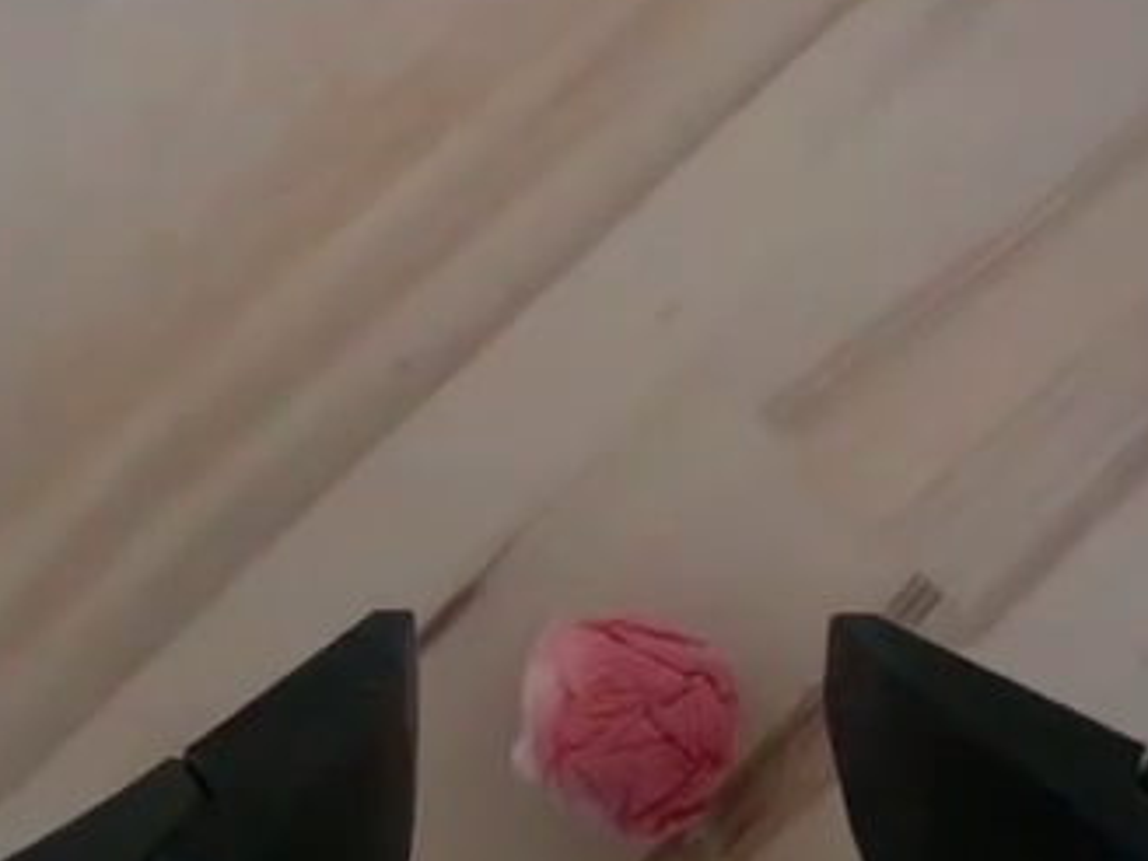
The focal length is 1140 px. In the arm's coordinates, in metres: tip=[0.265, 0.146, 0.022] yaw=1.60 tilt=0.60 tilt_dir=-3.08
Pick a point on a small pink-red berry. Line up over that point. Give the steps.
Small pink-red berry: pixel (628, 726)
Spot straight below the gripper: (615, 688)
Offset right in the picture ≈ 0.002 m
Offset up in the picture ≈ -0.004 m
Picture right, in the arm's axes = (cos(yaw), sin(yaw)) = (cos(1.60), sin(1.60)) = (-0.029, 1.000)
Picture up, in the arm's axes = (-sin(yaw), cos(yaw)) = (-1.000, -0.029)
Move = offset right · picture right + offset up · picture up = 0.002 · (-0.029, 1.000) + (-0.004) · (-1.000, -0.029) = (0.004, 0.002) m
Target = tip + move = (0.265, 0.146) + (0.004, 0.002) = (0.269, 0.148) m
Length of the move = √(0.004² + 0.002²) = 0.004 m
Already lined up (within 0.02 m)? 0.004 < 0.02, so yes
